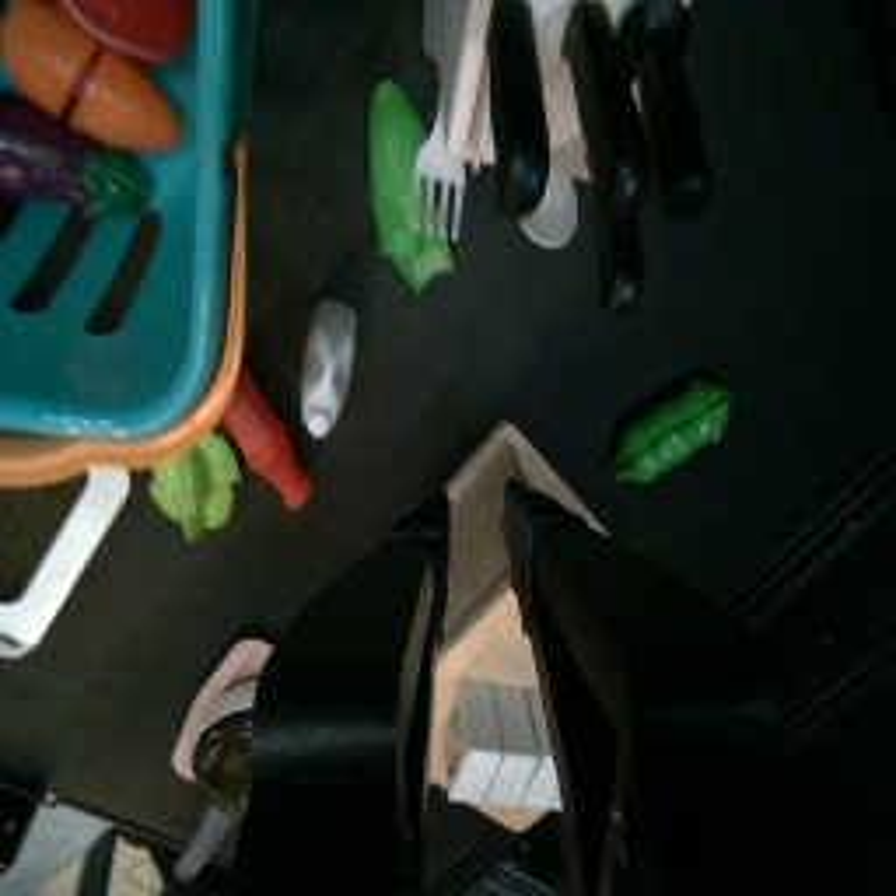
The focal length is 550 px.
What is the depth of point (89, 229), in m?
0.279
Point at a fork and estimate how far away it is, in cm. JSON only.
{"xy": [432, 211], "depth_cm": 30.2}
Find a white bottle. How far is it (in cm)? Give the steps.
Position in the image: (330, 341)
Opposite edges: (302, 364), (351, 371)
Apparent size = sqrt((351 - 302)**2 + (371 - 364)**2) = 49 px
Actual size ~ 2.7 cm
Distance from the camera = focal length * actual size / apparent size = 550 * 2.7 / 49 = 30.3 cm
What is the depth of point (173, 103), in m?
0.266
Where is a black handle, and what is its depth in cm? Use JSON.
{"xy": [656, 33], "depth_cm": 17.3}
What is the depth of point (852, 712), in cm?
56.4
